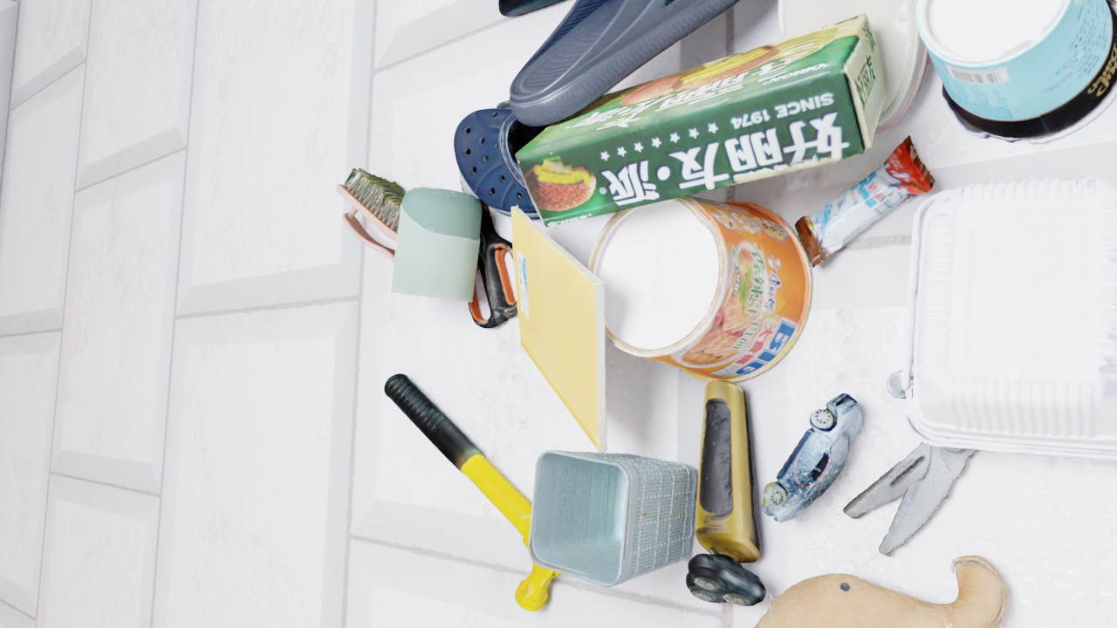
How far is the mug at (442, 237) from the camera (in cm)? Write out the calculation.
Endpoints: (444, 189), (431, 297)
Physical span ≈ 11.1 cm
Span in pixels = √((444 − 431)² + (297 − 189)²) = 109 px
Focal length ≈ 800 px
Distance from the camera = focal length × physical span / span in pixels = 800 × 11.1 / 109 = 81.5 cm
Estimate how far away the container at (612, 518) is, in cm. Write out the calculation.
Endpoints: (530, 517), (695, 516)
Physical span ≈ 13.1 cm
Span in pixels = √((695 − 530)² + (517 − 516)²) = 165 px
Distance from the camera = focal length × physical span / span in pixels = 800 × 13.1 / 165 = 63.5 cm
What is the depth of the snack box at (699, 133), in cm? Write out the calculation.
Endpoints: (526, 187), (883, 77)
Physical span ≈ 26.5 cm
Span in pixels = √((883 − 526)² + (187 − 77)²) = 374 px
Distance from the camera = focal length × physical span / span in pixels = 800 × 26.5 / 374 = 56.7 cm
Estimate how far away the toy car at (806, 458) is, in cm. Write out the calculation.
Endpoints: (854, 399), (775, 520)
Physical span ≈ 10.3 cm
Span in pixels = √((854 − 775)² + (520 − 399)²) = 145 px
Distance from the camera = focal length × physical span / span in pixels = 800 × 10.3 / 145 = 56.8 cm
